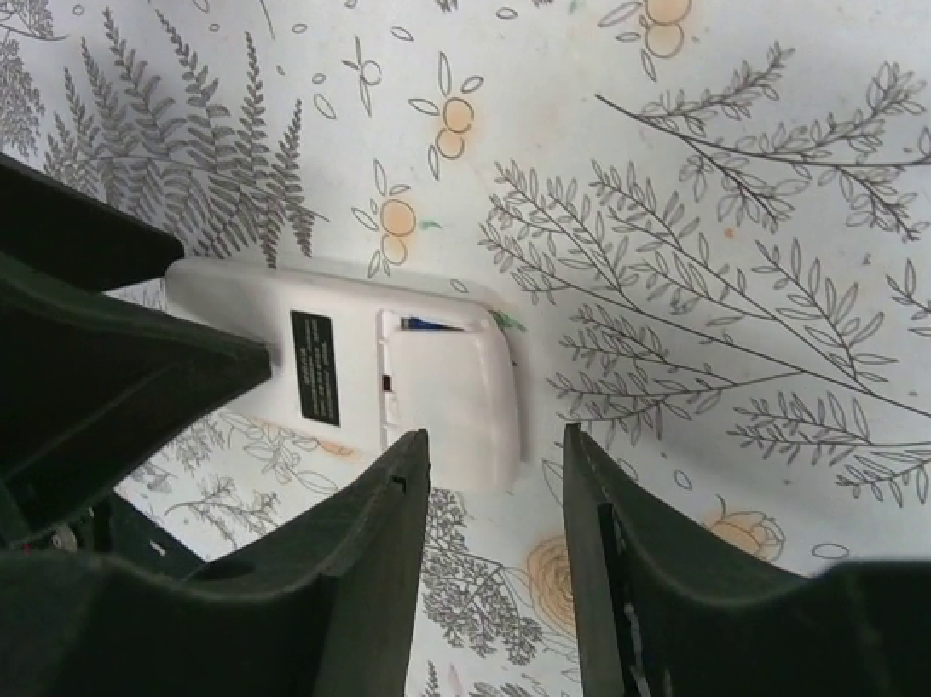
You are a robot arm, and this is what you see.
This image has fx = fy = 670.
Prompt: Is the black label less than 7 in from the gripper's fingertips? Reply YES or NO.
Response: YES

